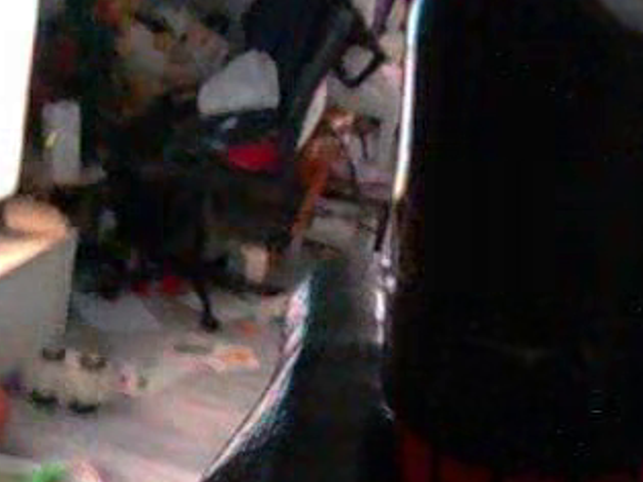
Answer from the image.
**Question:** How far is point (x=317, y=352) from point (x=458, y=387) (inches)? Number only.
**Answer:** 0.7

**Question:** Point (x=317, y=352) is less than 4 in from camera, true? True or false?
**Answer:** true

**Question:** how far away is point (x=421, y=409) from the camera in this shot
Report lengths in inches. Number only.
**Answer:** 2.3

**Question:** How far back from the lens is point (x=525, y=468) (inches)? Number only.
**Answer:** 2.2

**Question:** what depth is point (x=458, y=387) at
Report lengths in inches. Number only.
**Answer:** 2.2

**Question:** How far is point (x=384, y=446) from where the picture was taken (inches)? Number only.
**Answer:** 2.5

**Question:** depth of point (x=495, y=464)
Report lengths in inches. Number only.
**Answer:** 2.2

**Question:** how far is point (x=384, y=446) from point (x=495, y=464) in real life
Report lengths in inches. Number only.
**Answer:** 0.4

